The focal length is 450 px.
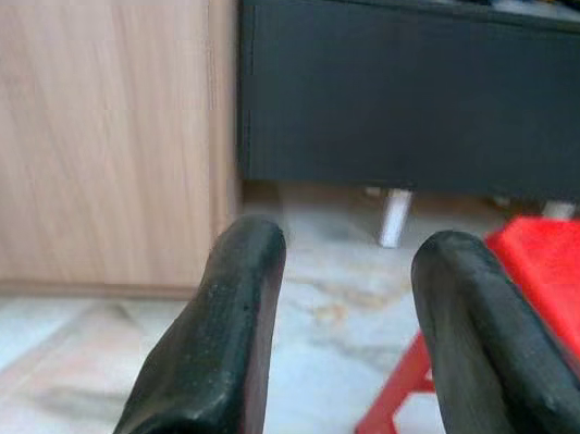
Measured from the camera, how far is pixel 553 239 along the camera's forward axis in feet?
1.242

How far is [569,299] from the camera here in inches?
12.35

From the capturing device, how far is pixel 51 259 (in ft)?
2.506

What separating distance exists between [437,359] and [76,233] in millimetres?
741

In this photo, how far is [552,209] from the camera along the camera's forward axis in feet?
3.395

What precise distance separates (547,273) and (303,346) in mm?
563

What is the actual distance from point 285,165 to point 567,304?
0.610m

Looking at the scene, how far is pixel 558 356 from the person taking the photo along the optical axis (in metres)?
0.059

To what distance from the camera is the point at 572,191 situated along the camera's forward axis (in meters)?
0.906

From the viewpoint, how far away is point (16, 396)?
0.709 metres

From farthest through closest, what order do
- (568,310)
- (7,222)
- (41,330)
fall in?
(41,330), (7,222), (568,310)

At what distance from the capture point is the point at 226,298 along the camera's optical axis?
6.9cm

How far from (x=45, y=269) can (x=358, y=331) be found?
581 millimetres

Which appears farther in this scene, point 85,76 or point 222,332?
point 85,76

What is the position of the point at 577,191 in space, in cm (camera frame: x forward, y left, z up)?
(90.6, -61.2, 5.4)

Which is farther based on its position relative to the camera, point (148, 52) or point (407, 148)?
point (407, 148)

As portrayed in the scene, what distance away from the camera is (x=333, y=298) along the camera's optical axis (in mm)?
945

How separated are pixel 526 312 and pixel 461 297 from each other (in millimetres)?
11

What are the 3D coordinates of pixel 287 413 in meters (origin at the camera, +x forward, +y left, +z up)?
(0.714, 0.004, -0.322)

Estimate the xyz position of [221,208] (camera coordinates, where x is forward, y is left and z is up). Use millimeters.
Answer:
(710, 109, 14)

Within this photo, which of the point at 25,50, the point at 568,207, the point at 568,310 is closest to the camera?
the point at 568,310

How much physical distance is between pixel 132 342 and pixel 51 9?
541 mm

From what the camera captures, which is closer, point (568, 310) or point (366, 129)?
point (568, 310)
